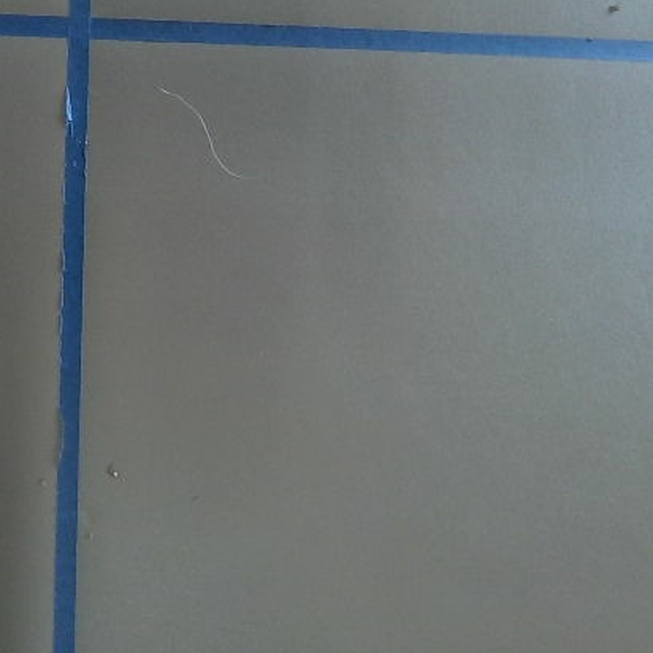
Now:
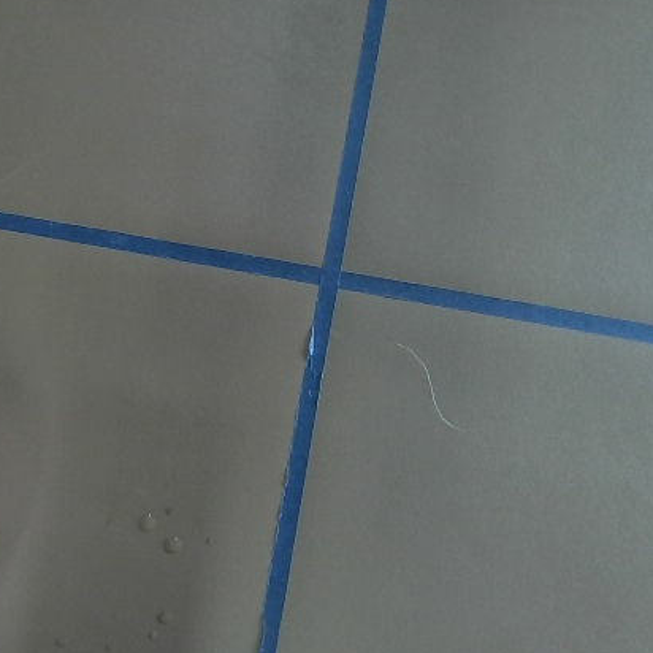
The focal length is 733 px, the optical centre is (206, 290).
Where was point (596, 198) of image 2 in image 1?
out of view
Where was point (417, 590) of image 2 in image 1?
[220, 353]
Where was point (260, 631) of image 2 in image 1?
[60, 427]
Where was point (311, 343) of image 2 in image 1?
[68, 107]
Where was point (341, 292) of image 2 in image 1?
[94, 42]
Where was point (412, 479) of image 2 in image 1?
[201, 239]
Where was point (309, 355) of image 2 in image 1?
[68, 121]
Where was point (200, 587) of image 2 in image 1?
out of view
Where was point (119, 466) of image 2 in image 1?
out of view
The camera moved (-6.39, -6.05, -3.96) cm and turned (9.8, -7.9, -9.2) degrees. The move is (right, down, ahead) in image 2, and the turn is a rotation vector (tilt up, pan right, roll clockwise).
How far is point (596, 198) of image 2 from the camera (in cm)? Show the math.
Same point in image 1: out of view, so can't triangulate
Depth by eye ≈ 40.8 cm
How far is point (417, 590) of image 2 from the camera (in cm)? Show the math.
Same point in image 1: (220, 353)
Lens distortion: small
Corrected for the turn = (220, 353) rotated by (-9.8, 7.9, 9.2) degrees = (303, 493)
Parallax in x = 303 - 417 = -114 px
Pixels from centre = 303 - 206 = 97 px
Depth = (focal length × move right - pixels from centre × move ahead) / parallax = (733 × (-6.39) - 97 × (-3.96)) / (-114) = (-4683.87 - (-384.12)) / (-114) = -4299.75 / (-114) = 37.7 cm
